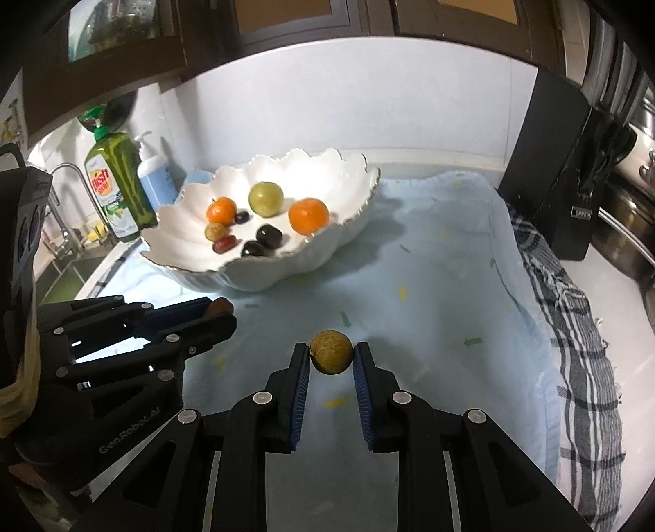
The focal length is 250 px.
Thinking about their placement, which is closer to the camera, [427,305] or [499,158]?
[427,305]

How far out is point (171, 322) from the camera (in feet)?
0.431

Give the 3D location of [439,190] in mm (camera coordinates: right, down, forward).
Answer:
(154, -128, 318)

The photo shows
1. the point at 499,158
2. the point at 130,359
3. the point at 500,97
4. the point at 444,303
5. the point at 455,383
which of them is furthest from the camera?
the point at 499,158

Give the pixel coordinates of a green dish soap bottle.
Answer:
(117, 179)

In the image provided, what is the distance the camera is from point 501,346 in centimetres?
15.5

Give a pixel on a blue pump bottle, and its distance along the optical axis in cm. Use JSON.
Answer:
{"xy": [154, 179], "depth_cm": 34.6}

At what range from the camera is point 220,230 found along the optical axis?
0.299m

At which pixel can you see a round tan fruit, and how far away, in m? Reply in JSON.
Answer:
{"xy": [330, 351], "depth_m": 0.112}

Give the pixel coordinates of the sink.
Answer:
[69,269]

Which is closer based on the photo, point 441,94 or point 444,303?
point 444,303

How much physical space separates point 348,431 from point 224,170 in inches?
15.33

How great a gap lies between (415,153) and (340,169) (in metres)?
0.134

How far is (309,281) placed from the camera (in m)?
0.238

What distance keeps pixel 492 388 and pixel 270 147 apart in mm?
434

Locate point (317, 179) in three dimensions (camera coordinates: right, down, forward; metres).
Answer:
(-0.019, -0.147, 0.343)

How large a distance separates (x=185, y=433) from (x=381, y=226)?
0.278 meters

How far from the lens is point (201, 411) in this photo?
15.3 cm

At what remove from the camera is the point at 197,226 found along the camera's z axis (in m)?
0.318

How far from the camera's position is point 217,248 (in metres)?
0.276

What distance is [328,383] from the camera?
16.4cm

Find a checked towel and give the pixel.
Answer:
[572, 327]
